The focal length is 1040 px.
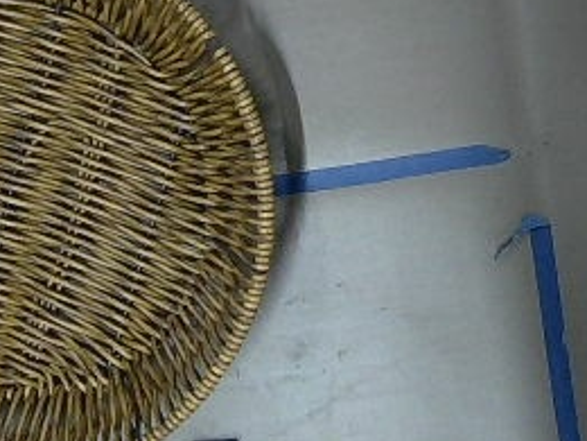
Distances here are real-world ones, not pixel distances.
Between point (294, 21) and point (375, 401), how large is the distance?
0.178 m

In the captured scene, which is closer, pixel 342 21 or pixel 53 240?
pixel 342 21

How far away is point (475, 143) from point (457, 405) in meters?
0.122

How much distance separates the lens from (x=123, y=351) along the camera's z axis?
0.501 meters

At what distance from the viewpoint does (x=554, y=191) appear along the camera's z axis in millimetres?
464

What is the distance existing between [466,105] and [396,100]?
0.032 metres

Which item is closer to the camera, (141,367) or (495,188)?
(495,188)

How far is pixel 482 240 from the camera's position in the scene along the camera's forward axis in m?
0.473

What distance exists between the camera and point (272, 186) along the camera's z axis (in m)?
0.456

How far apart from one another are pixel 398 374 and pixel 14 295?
17.8 centimetres

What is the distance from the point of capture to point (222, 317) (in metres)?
0.476

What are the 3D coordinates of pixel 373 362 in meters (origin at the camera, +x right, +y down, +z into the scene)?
(0.037, 0.066, 0.490)

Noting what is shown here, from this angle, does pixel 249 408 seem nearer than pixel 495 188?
No

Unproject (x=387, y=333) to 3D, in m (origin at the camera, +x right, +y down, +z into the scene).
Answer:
(0.043, 0.052, 0.487)

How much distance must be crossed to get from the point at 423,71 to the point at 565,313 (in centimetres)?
12.9

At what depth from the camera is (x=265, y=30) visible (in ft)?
1.551

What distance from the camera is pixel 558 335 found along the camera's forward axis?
475 millimetres

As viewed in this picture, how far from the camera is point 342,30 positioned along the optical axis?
0.467 metres

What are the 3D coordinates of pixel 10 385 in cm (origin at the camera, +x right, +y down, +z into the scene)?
(-12.7, 7.4, 51.3)

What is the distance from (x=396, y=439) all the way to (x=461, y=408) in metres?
0.034

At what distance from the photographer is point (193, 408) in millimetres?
472
